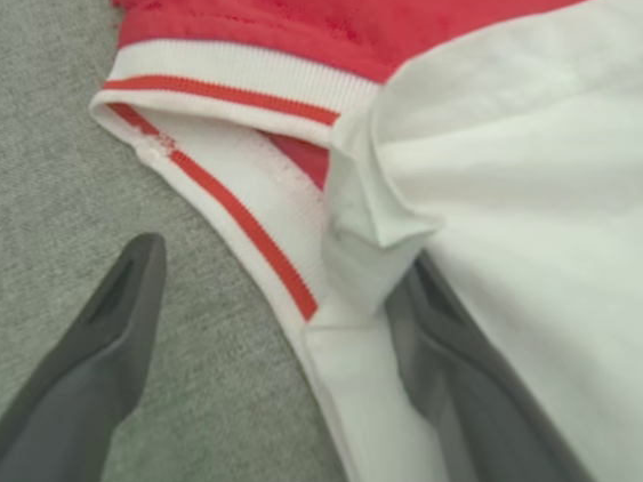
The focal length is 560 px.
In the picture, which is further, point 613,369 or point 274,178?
point 274,178

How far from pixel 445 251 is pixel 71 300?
75mm

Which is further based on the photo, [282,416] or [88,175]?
[88,175]

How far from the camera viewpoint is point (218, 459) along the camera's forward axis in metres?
0.10

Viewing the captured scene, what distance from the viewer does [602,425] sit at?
3.59 inches

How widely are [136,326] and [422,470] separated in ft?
0.17

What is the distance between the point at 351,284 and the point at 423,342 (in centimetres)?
2.2

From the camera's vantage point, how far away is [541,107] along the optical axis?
113mm

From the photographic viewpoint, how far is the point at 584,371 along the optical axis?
9.4cm

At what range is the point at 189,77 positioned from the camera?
11.8 cm

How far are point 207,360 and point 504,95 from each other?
0.08m

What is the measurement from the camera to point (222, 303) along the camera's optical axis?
4.33 inches

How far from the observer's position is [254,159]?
0.391ft

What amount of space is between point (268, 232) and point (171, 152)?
0.101 feet

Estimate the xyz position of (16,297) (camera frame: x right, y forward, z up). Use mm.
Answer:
(-64, 111, -12)

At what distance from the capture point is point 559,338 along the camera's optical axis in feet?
0.32

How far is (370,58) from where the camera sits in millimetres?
122

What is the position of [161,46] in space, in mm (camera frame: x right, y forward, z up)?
(-36, 120, 44)

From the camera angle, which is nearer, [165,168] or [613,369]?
[613,369]

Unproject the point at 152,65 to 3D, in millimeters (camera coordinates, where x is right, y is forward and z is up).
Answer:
(-38, 119, 39)

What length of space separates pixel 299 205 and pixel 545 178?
46mm
